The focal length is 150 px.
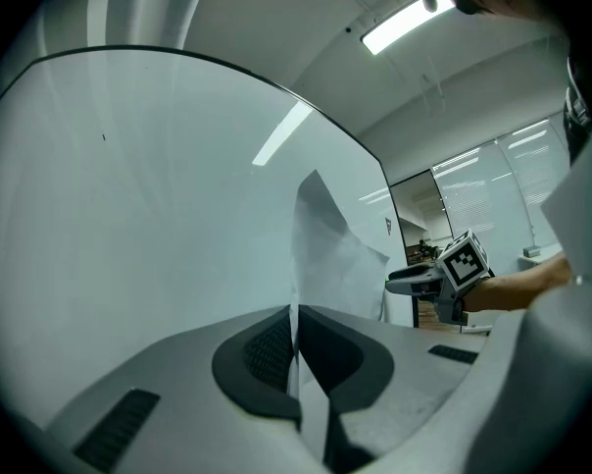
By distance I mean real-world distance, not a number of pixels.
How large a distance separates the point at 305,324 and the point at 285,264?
0.294ft

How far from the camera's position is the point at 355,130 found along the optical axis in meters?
2.308

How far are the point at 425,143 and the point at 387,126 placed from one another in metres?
0.771

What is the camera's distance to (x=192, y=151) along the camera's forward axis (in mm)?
132

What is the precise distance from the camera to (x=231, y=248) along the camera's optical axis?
0.467ft

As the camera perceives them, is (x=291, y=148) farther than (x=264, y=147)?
Yes

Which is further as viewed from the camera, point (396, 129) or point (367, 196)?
point (396, 129)

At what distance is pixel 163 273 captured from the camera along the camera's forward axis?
10.1 cm

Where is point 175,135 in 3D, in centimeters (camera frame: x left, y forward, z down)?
(13.7, 12.1, -11.4)

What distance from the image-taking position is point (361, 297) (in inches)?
9.37

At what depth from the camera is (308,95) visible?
63.75 inches

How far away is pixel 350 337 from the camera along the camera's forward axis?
2.44 inches

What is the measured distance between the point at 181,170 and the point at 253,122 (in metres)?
0.140

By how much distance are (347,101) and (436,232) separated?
2515 millimetres

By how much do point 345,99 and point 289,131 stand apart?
2.504m

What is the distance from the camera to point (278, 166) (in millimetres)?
203

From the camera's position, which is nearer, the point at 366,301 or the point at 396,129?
the point at 366,301

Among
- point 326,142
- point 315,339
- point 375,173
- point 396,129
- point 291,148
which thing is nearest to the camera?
point 315,339

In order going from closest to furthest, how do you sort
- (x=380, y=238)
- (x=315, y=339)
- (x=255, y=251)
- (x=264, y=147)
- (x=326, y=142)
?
(x=315, y=339) → (x=255, y=251) → (x=264, y=147) → (x=326, y=142) → (x=380, y=238)

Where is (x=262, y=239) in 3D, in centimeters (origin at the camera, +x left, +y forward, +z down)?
(3.8, 16.5, 0.3)

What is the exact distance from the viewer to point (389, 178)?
221.6 cm

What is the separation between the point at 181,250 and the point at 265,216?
0.096 metres

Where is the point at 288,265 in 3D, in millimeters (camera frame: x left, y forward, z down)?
(9, 179, 35)
